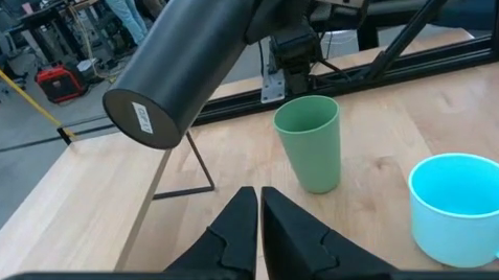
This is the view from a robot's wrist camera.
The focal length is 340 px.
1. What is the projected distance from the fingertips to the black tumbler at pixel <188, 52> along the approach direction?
14.7cm
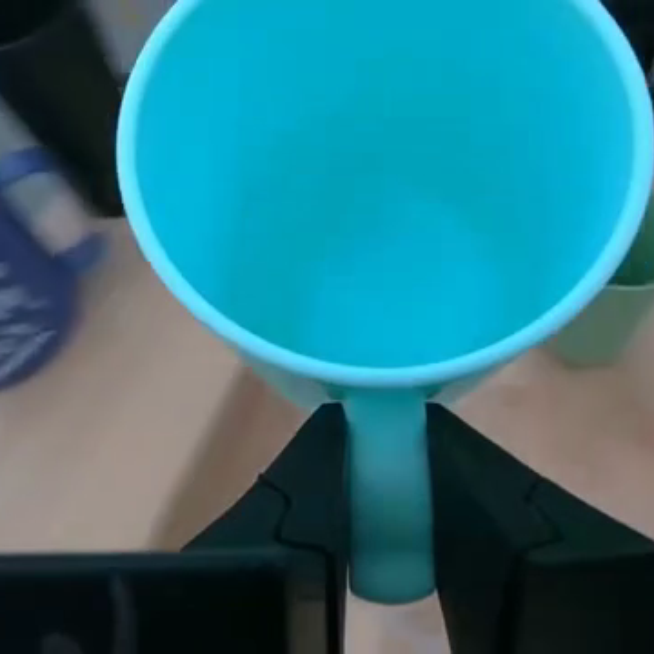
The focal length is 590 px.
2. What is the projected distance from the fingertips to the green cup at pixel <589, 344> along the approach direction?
27.6cm
